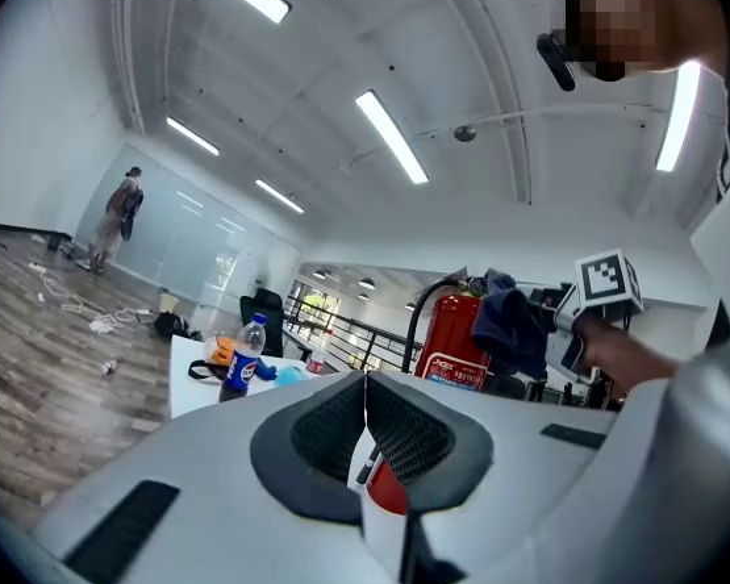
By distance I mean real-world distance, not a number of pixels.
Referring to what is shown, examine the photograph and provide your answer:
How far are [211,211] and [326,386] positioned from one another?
5.38m

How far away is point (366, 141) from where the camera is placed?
269.8 centimetres

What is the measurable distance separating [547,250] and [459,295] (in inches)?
113.33

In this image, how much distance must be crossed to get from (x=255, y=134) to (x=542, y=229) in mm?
5414

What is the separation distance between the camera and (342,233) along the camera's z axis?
15.831 feet

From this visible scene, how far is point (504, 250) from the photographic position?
8.025ft

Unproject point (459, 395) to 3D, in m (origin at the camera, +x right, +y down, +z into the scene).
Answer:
(0.042, 0.047, 0.079)

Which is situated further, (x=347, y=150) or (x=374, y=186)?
(x=374, y=186)

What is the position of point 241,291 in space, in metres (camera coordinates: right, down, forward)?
(-3.082, 0.026, 4.502)

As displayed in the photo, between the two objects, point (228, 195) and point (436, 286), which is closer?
point (436, 286)

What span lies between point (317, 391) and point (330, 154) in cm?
413.2

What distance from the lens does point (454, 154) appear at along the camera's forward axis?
7.660 ft

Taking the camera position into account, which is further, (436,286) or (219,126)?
(219,126)

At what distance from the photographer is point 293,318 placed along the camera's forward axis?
204.26 inches

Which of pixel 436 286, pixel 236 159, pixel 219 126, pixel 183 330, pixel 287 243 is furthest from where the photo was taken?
pixel 287 243

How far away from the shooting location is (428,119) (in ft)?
6.39

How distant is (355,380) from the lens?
0.333 ft

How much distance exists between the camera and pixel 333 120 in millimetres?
2446

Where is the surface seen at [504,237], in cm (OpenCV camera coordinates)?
(203.4, -76.2, 247.5)

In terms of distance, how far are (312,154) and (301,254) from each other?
118.15 inches

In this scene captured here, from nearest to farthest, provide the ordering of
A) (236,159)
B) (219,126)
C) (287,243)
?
1. (219,126)
2. (236,159)
3. (287,243)

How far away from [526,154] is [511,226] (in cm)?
106.6

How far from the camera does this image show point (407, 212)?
145.58 inches
